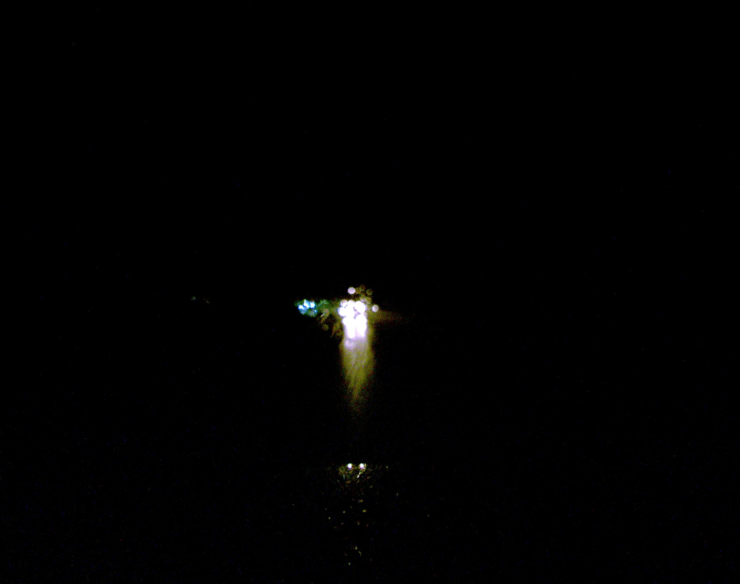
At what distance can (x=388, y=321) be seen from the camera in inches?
864

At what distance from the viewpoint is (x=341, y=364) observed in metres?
8.46

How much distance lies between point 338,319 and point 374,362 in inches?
733

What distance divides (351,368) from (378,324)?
12912 mm

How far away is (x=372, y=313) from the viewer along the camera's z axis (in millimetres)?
32724

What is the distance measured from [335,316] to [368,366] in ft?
83.2

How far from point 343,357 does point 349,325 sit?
11153mm

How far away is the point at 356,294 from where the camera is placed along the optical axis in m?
57.7

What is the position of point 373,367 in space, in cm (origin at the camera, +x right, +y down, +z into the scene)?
(8, 186, 784)

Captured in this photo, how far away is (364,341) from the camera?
12510 mm

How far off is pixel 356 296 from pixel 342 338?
4287 cm

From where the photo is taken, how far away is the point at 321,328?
16941 millimetres

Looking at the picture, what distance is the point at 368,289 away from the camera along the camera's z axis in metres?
52.1

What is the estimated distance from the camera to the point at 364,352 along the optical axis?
10.0 meters

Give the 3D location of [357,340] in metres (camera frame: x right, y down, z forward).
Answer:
(-0.52, 1.98, 13.01)

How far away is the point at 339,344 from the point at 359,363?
392 centimetres

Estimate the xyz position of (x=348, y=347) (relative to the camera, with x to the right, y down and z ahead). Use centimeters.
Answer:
(-77, 197, 1133)

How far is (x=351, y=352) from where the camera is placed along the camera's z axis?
10.4 metres
